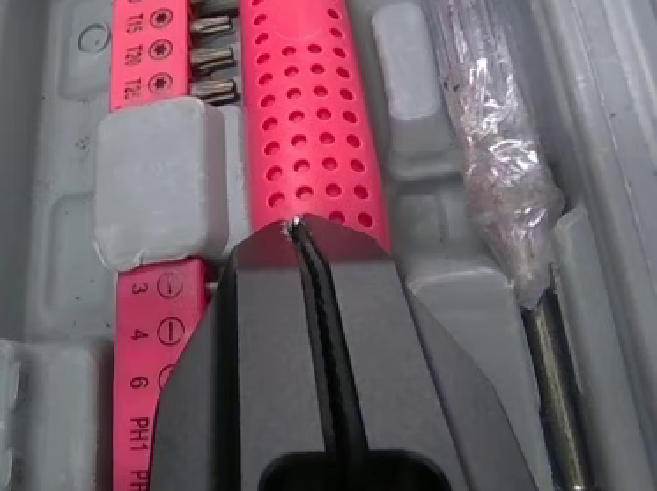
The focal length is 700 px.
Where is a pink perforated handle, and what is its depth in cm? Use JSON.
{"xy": [303, 71], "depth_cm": 12.2}
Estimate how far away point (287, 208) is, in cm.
11.3
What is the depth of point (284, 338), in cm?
6.9
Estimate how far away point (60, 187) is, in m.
0.14
